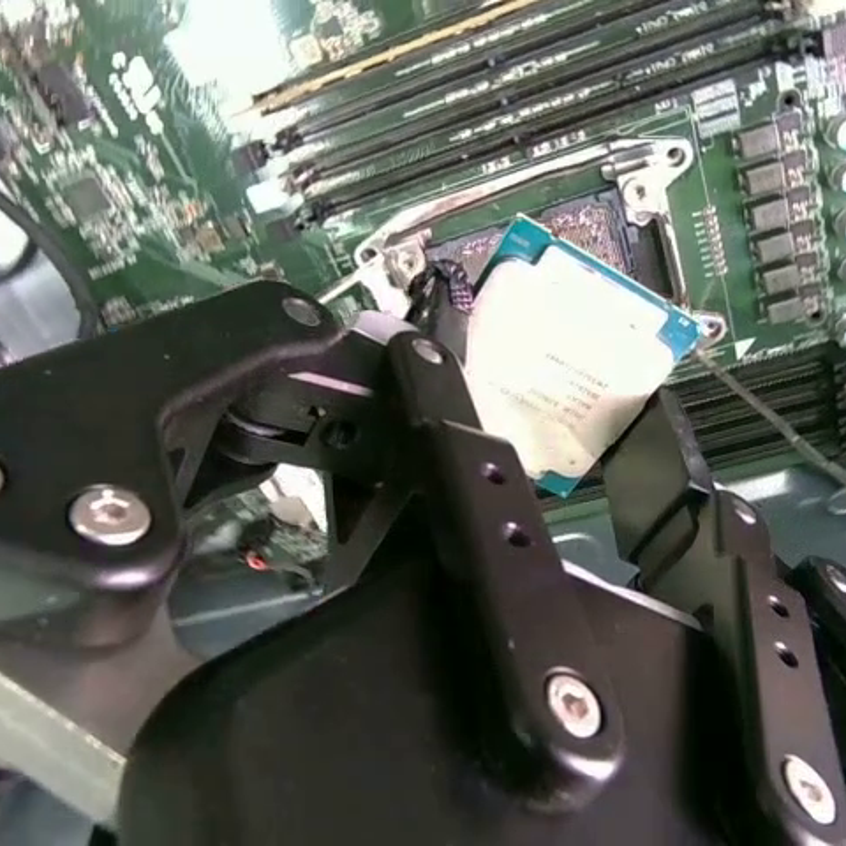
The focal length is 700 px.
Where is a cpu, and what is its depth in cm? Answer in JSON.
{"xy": [578, 363], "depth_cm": 14.9}
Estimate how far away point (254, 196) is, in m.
0.19
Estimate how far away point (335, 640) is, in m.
0.07
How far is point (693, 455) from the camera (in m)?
0.14
